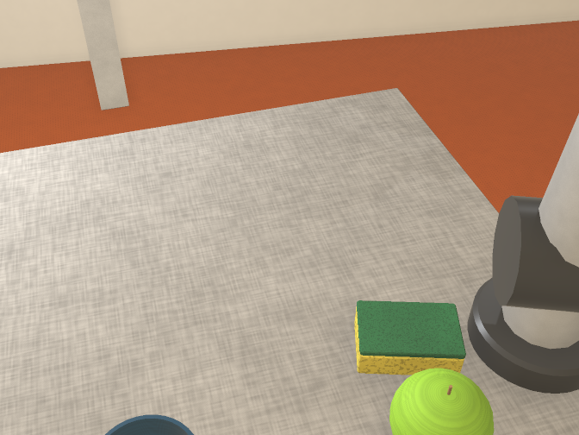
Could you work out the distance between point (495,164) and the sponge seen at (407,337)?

About 1839 mm

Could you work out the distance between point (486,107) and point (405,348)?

About 2168 mm

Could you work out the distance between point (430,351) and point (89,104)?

About 2287 mm

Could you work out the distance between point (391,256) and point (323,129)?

About 256 mm

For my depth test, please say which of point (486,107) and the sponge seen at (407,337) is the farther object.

Point (486,107)

